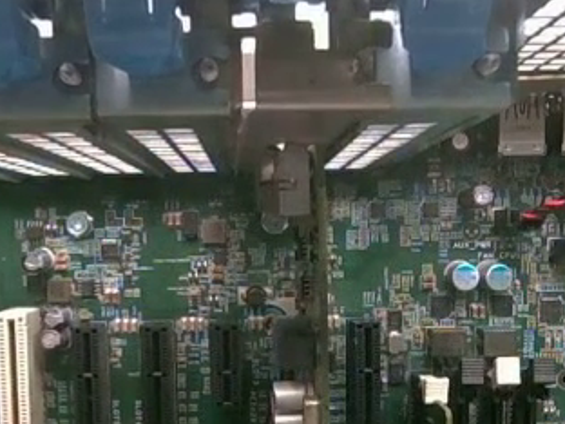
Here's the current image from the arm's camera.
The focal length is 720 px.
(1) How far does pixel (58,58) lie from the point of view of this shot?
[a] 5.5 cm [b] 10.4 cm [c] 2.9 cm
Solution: b
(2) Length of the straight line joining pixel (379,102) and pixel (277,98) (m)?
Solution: 0.015 m
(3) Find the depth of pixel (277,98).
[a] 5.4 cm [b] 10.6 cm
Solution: b
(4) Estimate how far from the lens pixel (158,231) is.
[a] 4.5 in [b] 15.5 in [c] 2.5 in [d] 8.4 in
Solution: d
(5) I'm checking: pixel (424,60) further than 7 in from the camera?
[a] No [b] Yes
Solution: a
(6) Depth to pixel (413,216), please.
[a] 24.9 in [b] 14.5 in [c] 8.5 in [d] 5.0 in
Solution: c
